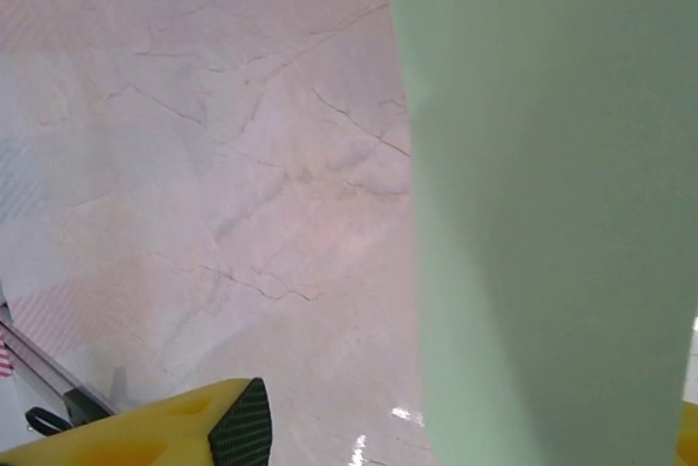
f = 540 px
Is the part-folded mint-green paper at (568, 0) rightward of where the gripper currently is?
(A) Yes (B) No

(A) Yes

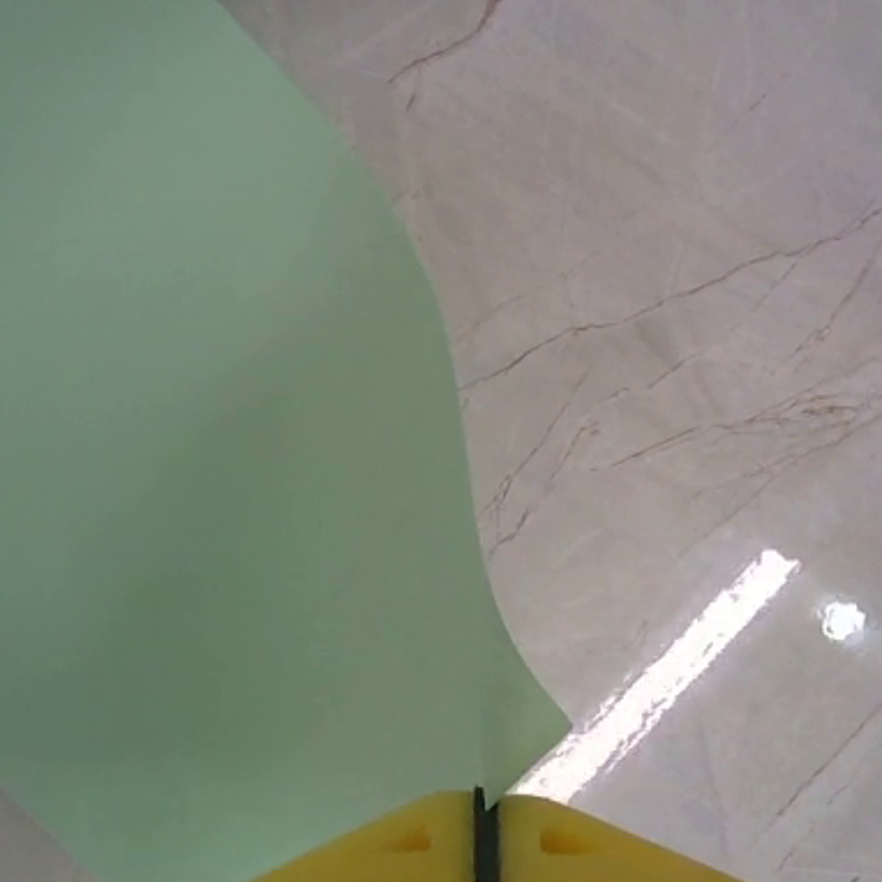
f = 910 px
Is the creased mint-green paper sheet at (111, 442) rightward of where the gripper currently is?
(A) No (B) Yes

(A) No

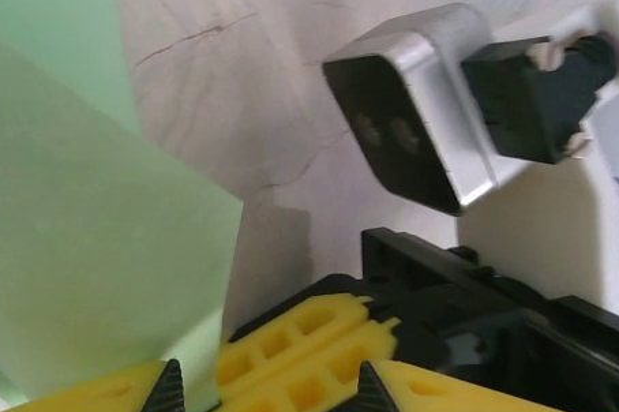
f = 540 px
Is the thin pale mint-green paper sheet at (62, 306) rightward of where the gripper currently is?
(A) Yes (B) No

(B) No

